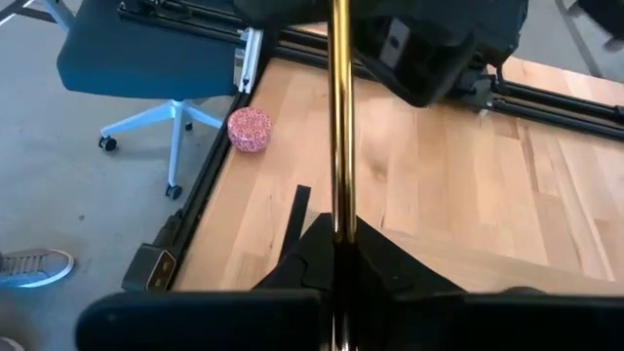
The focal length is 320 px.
The estimated depth of pixel 498,69 from the camera is 57.3 cm.
Of pixel 370,315 and pixel 606,269, the one in front from the camera's view is pixel 370,315.
From the lens, pixel 114,98 is about 150.1 cm away.
Between pixel 377,184 and pixel 59,245, the one that lies farther from the camera is pixel 59,245.
